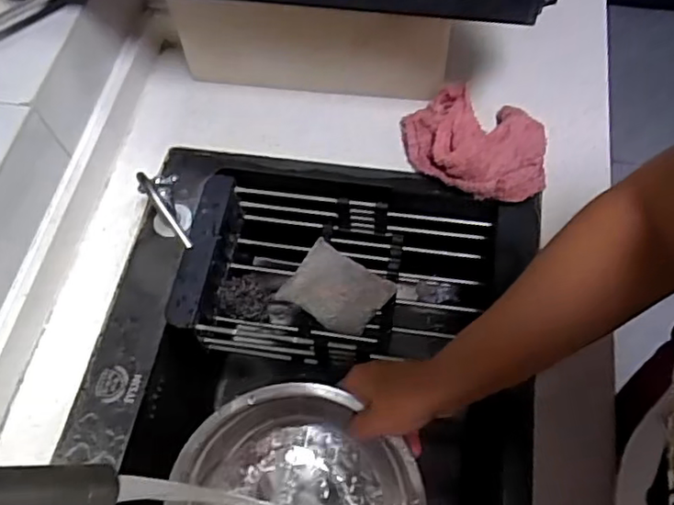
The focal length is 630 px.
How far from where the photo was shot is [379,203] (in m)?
0.71

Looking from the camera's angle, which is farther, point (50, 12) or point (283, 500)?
point (50, 12)

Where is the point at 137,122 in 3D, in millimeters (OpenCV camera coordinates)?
(-241, -157, 755)

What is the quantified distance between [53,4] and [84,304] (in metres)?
0.31

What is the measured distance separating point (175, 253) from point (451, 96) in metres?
0.35

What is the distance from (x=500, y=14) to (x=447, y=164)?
0.17m

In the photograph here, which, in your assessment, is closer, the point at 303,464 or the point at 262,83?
the point at 303,464

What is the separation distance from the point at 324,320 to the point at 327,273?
58 mm

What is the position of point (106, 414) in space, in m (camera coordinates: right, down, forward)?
(-0.220, 0.155, 0.598)

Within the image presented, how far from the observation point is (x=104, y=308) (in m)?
0.65

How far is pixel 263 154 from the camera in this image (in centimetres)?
72.9

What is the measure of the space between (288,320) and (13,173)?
320mm

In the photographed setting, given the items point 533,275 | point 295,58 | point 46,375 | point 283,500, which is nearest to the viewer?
point 533,275

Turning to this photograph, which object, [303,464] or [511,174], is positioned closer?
[303,464]

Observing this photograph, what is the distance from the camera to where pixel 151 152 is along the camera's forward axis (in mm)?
739

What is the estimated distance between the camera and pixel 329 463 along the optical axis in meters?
0.56

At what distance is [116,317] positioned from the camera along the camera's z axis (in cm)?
64.1

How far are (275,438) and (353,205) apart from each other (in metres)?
0.28

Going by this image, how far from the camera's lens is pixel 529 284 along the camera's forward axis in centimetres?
45.7

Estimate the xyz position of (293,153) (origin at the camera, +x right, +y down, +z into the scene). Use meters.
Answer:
(-0.050, -0.114, 0.724)

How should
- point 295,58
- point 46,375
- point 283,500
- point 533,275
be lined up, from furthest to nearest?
point 295,58 > point 46,375 > point 283,500 > point 533,275

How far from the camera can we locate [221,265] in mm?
734

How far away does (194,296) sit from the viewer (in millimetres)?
651
